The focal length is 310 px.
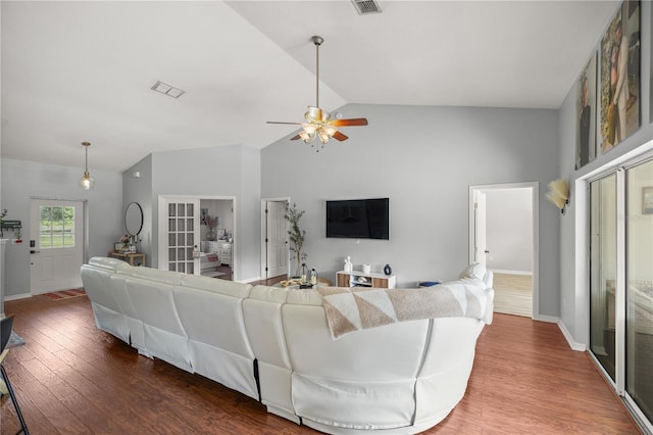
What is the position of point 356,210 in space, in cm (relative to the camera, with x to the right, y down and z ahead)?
(57, -12, 589)

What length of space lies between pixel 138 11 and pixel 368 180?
4051mm

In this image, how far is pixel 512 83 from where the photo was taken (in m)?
3.67

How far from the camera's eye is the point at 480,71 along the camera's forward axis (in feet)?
11.6

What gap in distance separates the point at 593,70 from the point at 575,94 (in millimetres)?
662

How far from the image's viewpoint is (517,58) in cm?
307

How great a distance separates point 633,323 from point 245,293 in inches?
115

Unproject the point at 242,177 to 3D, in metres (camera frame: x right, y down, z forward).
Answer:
(-1.81, -0.87, 6.76)

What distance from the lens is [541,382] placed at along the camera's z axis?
2729mm

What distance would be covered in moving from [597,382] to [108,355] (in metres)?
4.64

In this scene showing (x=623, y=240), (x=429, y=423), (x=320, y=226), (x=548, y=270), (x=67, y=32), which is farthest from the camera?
(x=320, y=226)

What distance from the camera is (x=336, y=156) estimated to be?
6.17 m

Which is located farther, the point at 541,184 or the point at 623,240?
the point at 541,184

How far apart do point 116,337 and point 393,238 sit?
425cm

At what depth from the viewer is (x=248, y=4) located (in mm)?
3023

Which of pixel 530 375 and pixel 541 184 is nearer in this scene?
pixel 530 375

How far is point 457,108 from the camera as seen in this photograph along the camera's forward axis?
4992 millimetres

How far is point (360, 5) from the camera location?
2648 millimetres

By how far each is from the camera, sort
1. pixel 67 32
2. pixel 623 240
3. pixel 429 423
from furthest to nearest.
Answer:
pixel 67 32
pixel 623 240
pixel 429 423

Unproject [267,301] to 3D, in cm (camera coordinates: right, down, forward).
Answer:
(-38, 55, 205)

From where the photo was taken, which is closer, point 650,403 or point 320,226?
point 650,403

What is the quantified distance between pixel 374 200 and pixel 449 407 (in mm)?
3857

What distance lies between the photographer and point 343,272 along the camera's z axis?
231 inches
